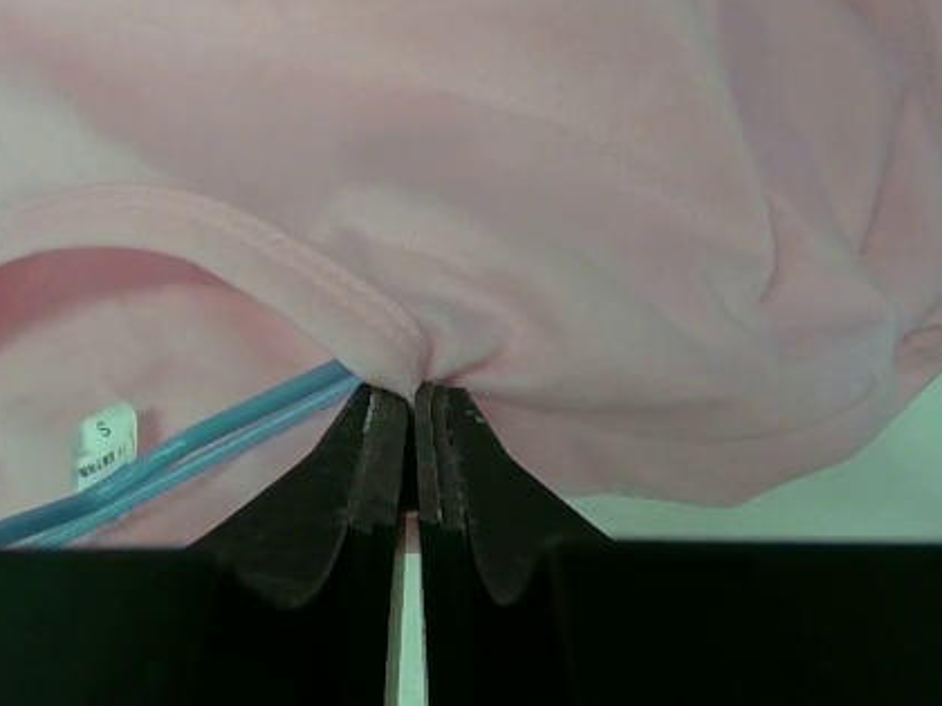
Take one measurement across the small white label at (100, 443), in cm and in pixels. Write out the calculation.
Physical span ~ 1.6 cm
Endpoints: (87, 420), (116, 470)
Apparent span = sqrt((116 - 87)**2 + (470 - 420)**2) = 58 px
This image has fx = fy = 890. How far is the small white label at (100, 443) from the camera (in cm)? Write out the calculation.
Depth = focal length * physical span / apparent span = 890 * 1.6 / 58 = 24.6 cm
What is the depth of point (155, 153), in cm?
22.8
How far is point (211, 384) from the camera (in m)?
0.246
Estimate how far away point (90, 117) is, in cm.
22.9
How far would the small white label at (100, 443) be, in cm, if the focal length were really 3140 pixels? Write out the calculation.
Depth = focal length * physical span / apparent span = 3140 * 1.6 / 58 = 86.6 cm
